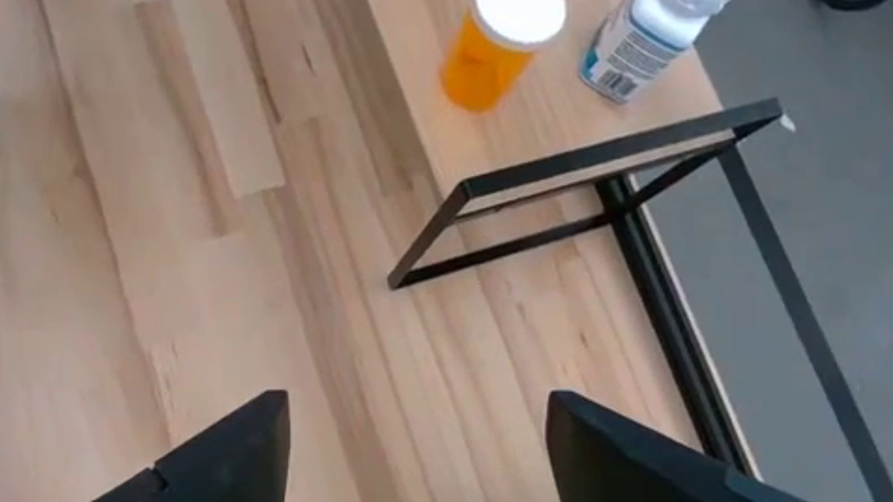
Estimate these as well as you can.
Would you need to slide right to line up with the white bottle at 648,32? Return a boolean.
true
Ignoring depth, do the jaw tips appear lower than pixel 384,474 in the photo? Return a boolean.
false
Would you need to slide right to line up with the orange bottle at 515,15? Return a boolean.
true
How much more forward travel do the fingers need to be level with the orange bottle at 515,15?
about 0.214 metres
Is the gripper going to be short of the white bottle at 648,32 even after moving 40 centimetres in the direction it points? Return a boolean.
false
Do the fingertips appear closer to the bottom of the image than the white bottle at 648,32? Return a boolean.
true
